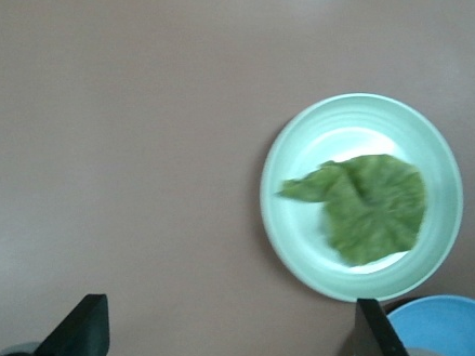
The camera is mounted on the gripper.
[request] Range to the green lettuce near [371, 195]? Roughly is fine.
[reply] I'd say 406 millimetres.
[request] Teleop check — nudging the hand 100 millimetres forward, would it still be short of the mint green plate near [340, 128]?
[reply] yes
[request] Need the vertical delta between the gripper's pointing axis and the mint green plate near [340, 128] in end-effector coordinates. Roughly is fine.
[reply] The mint green plate near [340, 128] is 71 millimetres up.
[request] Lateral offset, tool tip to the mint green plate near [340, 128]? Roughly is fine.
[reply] 91 millimetres to the right or so.
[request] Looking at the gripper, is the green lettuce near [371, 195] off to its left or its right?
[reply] The answer is right.
